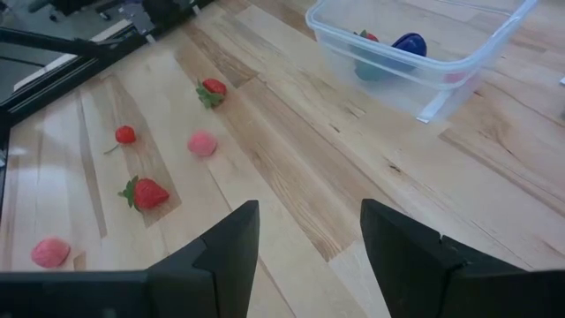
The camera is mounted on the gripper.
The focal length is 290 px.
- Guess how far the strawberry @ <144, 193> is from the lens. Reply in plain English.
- From the lens, the strawberry @ <144, 193> is about 306 mm away.
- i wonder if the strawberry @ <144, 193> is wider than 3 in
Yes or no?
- no
